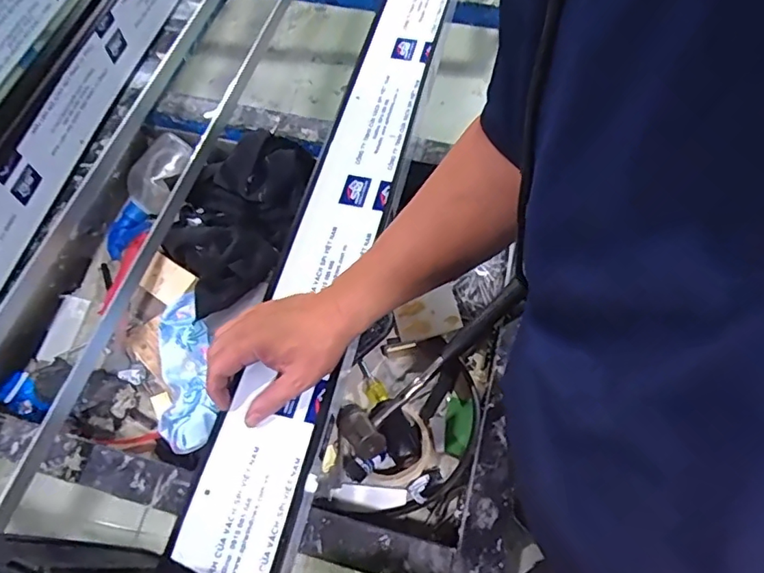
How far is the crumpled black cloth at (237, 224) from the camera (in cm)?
72.5
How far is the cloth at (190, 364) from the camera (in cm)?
65.8
